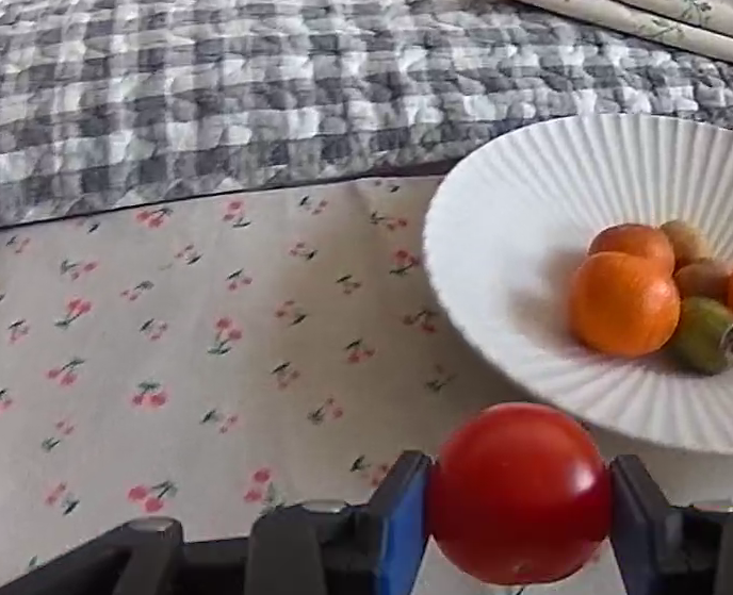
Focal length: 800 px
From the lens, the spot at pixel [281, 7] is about 44.7 centimeters away.
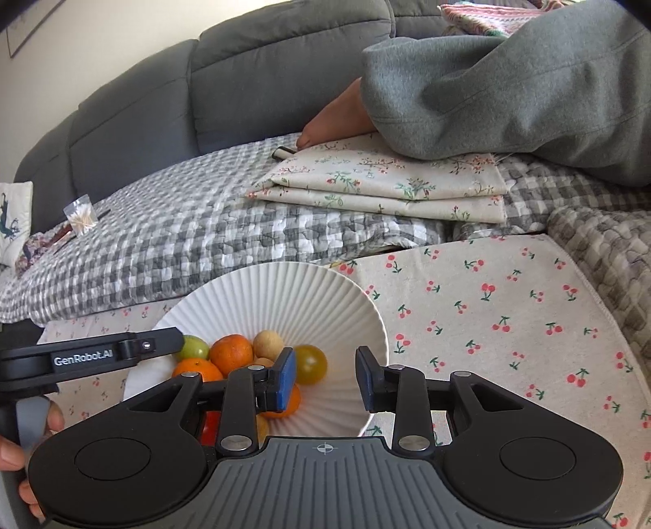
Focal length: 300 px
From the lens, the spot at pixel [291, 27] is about 59.0 centimeters away.
